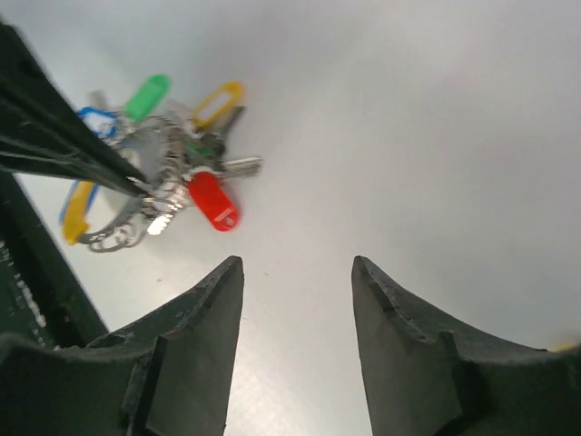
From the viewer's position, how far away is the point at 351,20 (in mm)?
302

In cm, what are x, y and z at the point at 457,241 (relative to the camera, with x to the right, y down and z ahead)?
(10.6, 1.5, 24.4)

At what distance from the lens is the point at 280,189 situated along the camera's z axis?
0.285m

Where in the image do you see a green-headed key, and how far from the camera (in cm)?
(147, 95), 33.5 cm

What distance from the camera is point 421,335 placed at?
0.075 meters

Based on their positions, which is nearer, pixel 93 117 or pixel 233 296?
pixel 233 296

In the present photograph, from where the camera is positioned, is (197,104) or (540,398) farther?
(197,104)

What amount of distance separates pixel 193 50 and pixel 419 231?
0.241m

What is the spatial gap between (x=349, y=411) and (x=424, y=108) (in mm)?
207

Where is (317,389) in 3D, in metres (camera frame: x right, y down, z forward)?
(0.017, 0.109, 0.247)

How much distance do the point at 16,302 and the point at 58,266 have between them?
1.57 inches

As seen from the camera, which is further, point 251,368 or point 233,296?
point 251,368

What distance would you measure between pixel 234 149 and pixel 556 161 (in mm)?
221

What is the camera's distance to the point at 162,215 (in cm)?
27.1

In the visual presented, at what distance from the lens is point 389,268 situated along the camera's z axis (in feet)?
0.826

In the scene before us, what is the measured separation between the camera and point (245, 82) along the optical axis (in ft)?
1.032

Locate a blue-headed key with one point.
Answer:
(94,118)

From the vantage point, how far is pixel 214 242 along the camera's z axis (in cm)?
28.9

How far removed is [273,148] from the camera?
294mm
